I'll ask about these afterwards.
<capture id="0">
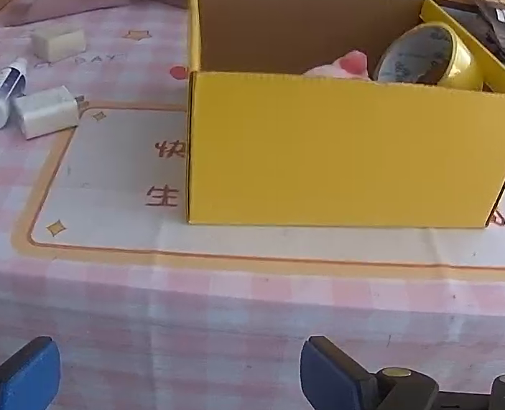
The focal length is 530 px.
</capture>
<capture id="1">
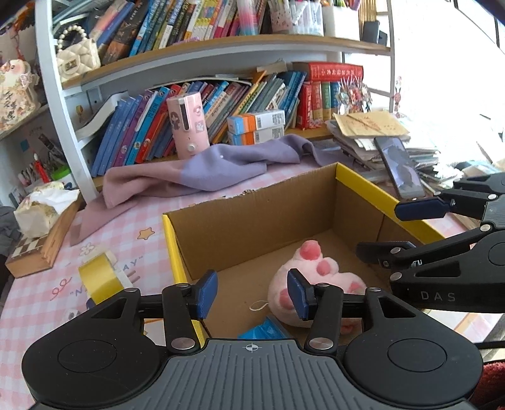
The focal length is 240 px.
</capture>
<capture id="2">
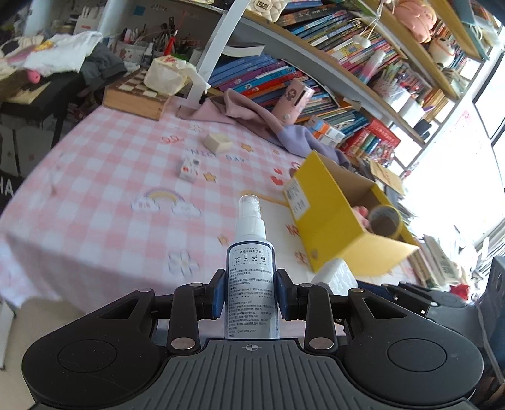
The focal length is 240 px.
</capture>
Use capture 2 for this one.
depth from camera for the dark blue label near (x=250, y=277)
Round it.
13 cm

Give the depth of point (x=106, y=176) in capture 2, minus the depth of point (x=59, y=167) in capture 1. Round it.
-25 cm

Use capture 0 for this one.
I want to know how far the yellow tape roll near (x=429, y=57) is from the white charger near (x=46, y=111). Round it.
34 cm

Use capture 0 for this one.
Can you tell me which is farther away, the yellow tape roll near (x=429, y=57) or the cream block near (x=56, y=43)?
the cream block

